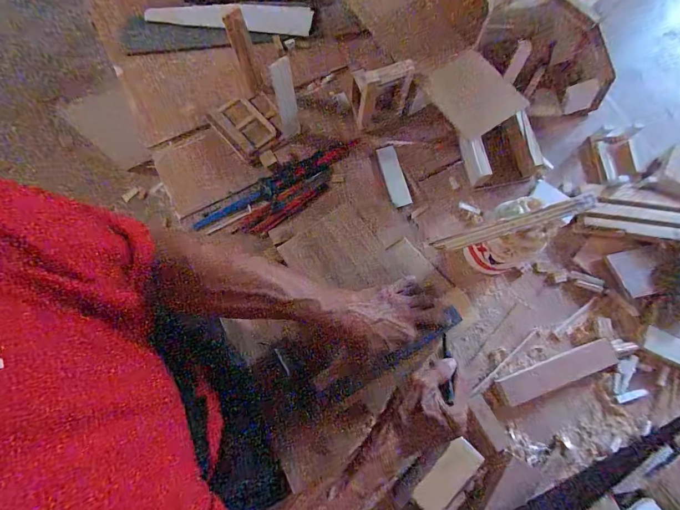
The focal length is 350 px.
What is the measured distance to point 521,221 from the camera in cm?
41.5

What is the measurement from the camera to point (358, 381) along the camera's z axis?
1.325 ft

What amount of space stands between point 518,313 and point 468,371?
0.401 feet

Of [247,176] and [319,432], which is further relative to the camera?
[247,176]

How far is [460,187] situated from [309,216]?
0.256 m

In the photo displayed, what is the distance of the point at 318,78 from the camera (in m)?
0.656

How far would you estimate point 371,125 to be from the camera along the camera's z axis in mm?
599

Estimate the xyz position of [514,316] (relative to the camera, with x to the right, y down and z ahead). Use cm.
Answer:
(26.5, 9.4, 53.4)

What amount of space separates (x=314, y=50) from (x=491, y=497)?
30.22 inches

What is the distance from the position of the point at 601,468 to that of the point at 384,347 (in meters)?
0.309

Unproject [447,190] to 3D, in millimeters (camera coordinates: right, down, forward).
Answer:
(180, -107, 586)

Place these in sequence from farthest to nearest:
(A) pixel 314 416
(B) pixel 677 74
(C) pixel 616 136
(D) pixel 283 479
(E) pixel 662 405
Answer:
(B) pixel 677 74 → (C) pixel 616 136 → (E) pixel 662 405 → (A) pixel 314 416 → (D) pixel 283 479

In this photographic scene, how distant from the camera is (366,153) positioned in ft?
1.957

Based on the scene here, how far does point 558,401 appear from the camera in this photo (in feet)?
1.650

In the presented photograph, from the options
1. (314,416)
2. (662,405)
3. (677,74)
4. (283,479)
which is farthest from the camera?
(677,74)

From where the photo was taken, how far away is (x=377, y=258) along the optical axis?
527 mm

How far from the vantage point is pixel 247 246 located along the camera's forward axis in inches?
21.23

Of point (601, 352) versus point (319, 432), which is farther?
point (601, 352)

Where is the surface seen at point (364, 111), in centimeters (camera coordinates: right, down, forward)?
(3.9, -23.5, 57.3)

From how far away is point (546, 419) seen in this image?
19.47 inches

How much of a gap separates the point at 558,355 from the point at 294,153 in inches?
20.38

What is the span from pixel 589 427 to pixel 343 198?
1.588ft

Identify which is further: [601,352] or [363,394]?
[601,352]
